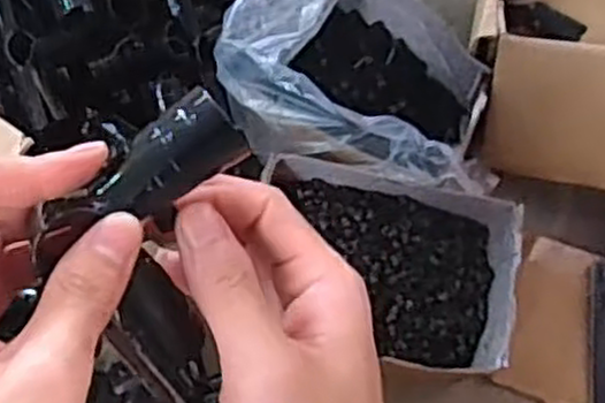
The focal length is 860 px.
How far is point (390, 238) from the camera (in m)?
0.67
